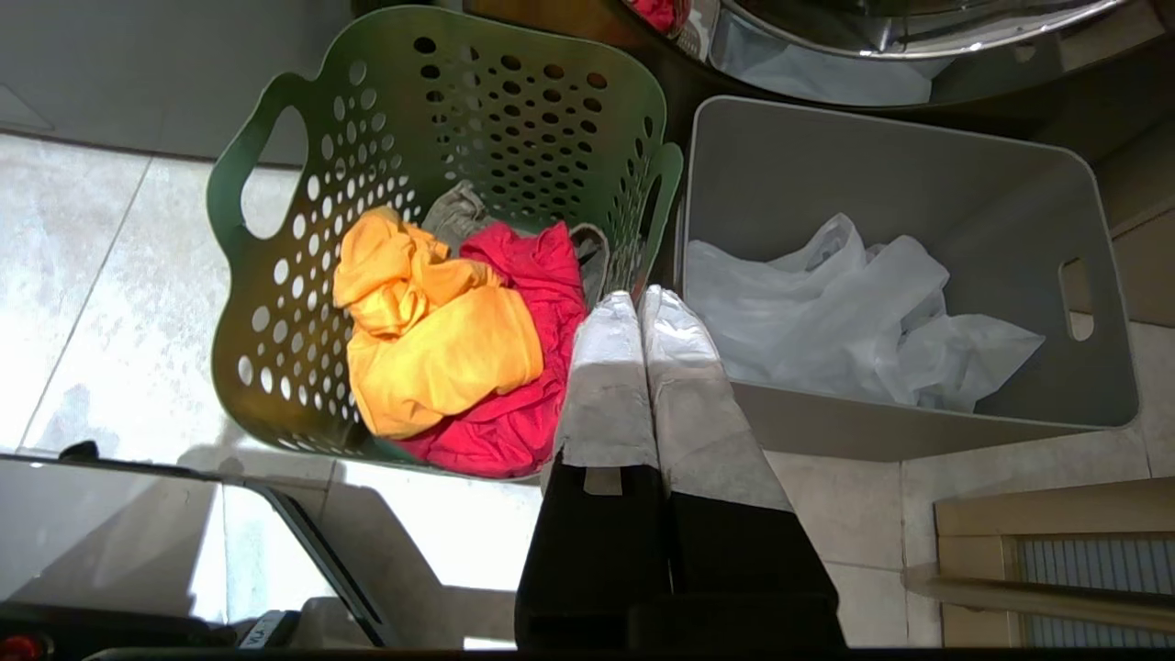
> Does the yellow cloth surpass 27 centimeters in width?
no
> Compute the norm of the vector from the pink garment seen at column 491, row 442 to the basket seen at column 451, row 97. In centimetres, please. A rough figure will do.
34 centimeters
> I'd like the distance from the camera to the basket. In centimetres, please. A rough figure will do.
58 centimeters
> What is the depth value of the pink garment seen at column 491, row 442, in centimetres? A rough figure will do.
58 centimeters
